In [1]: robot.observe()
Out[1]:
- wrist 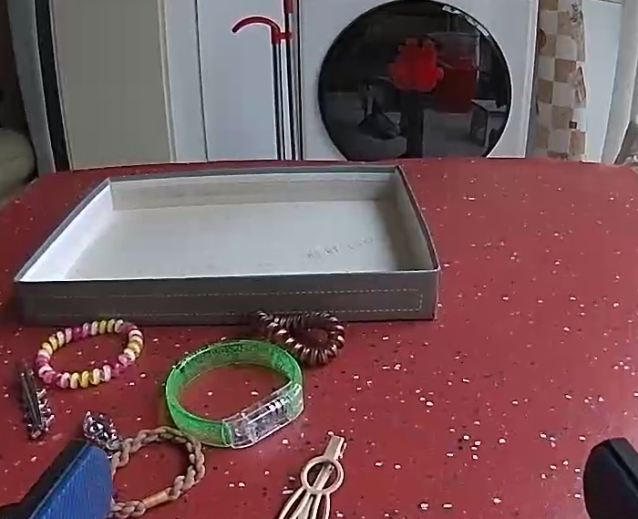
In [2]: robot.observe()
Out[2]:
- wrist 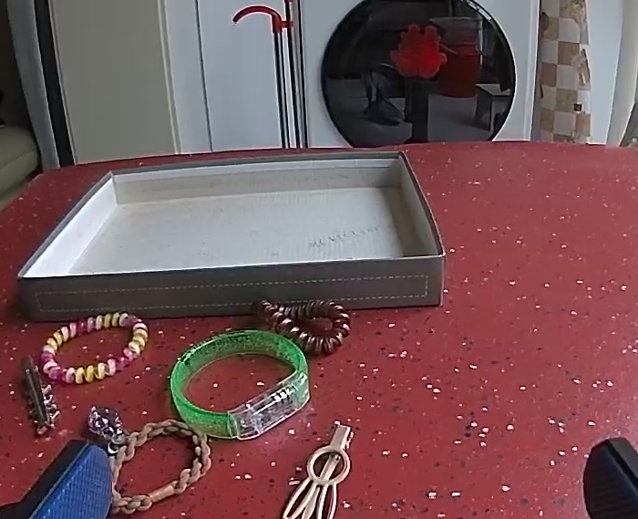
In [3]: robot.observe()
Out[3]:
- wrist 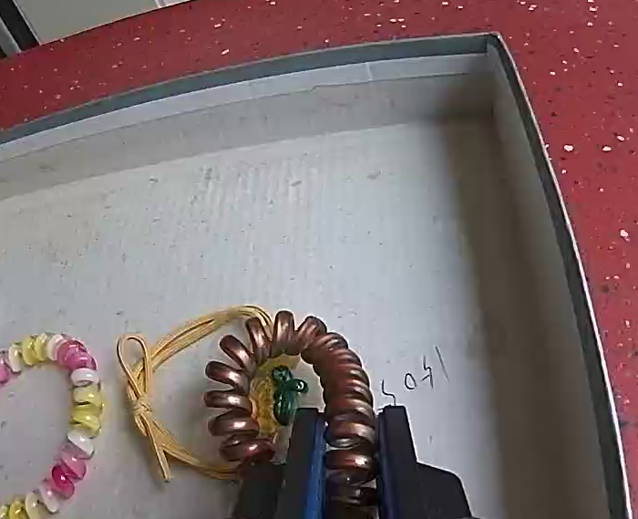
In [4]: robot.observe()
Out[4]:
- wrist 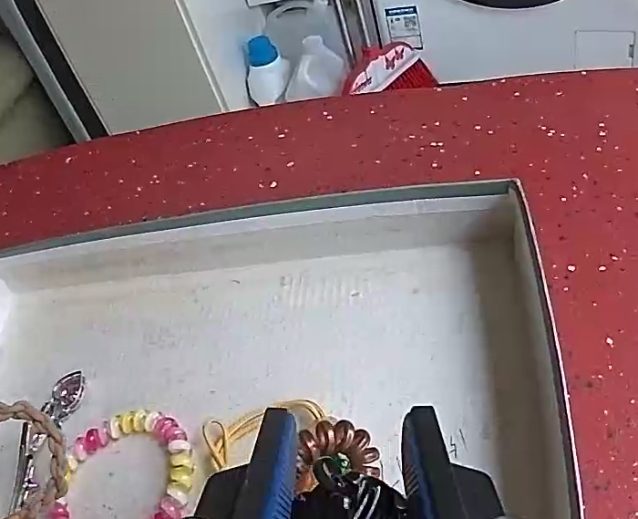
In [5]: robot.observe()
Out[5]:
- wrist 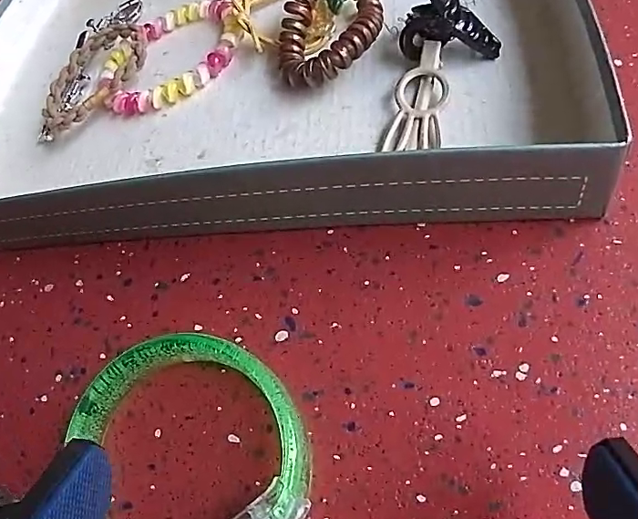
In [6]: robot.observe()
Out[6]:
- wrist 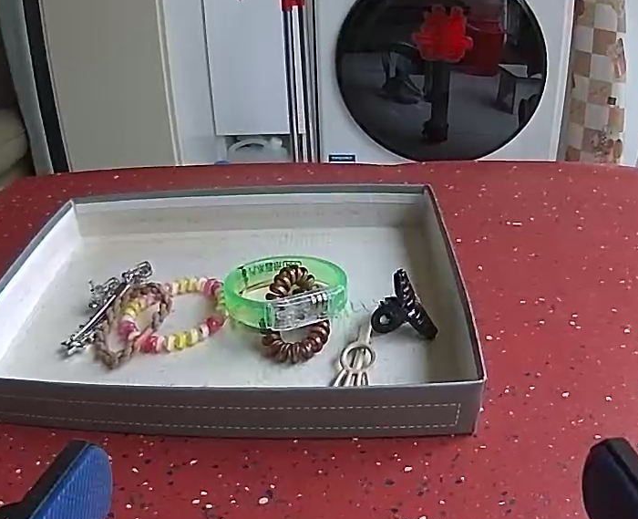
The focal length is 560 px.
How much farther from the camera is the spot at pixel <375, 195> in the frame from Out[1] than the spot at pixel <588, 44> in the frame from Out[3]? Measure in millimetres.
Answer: 333 mm.
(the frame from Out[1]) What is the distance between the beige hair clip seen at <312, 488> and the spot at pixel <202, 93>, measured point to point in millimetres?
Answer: 1356 mm.
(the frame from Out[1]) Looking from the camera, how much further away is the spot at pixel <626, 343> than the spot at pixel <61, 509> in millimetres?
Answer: 244 mm.
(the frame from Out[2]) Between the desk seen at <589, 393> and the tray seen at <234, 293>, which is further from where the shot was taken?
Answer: The tray.
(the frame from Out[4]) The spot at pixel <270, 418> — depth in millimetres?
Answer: 112 mm.
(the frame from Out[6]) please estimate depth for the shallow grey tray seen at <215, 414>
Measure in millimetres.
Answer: 254 mm.
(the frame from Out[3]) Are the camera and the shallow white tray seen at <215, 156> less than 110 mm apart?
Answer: No.
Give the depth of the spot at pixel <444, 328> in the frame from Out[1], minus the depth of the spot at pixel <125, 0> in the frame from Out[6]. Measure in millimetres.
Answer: -581 mm.
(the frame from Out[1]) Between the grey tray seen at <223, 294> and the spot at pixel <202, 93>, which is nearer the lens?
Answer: The grey tray seen at <223, 294>.
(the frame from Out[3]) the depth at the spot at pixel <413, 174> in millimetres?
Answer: 182 mm.
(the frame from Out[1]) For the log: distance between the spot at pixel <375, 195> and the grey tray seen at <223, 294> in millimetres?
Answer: 236 mm.
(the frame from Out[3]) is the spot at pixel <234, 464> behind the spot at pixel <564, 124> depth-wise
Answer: No.
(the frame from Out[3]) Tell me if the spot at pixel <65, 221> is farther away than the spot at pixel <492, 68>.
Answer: Yes.
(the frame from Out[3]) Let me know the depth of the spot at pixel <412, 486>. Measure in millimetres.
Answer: 83 mm.
